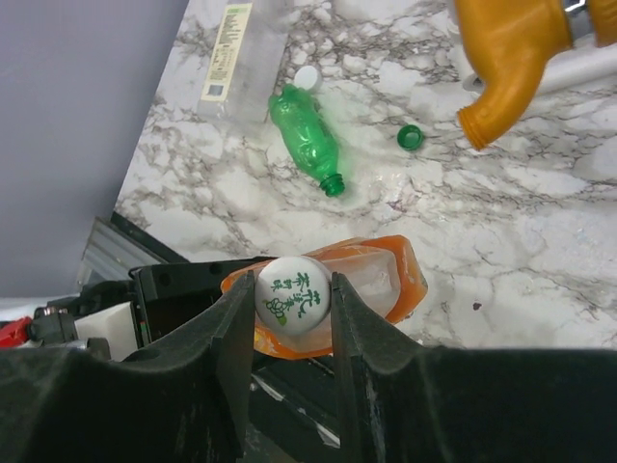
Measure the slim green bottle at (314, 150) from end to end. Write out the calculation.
Real size ≈ 15.9 cm
Edge pixels: (282, 90), (338, 195)
Size in the image = sqrt((338 - 282)^2 + (195 - 90)^2) = 119 px
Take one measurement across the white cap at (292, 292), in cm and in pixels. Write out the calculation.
Real size ≈ 2.9 cm
Edge pixels: (292, 257), (292, 335)
Size in the image = 335 - 257 = 78 px
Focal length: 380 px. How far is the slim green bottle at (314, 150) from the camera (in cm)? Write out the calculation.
Depth = focal length * real size / size in the image = 380 * 15.9 / 119 = 50.8 cm
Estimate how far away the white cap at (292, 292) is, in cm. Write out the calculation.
Depth = focal length * real size / size in the image = 380 * 2.9 / 78 = 14.1 cm
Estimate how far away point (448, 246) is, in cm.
43.4
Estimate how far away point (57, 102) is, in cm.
62.0
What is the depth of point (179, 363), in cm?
6.7
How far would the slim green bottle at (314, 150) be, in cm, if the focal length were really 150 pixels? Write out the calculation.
Depth = focal length * real size / size in the image = 150 * 15.9 / 119 = 20.0 cm
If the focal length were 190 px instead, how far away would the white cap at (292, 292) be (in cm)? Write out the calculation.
Depth = focal length * real size / size in the image = 190 * 2.9 / 78 = 7.1 cm
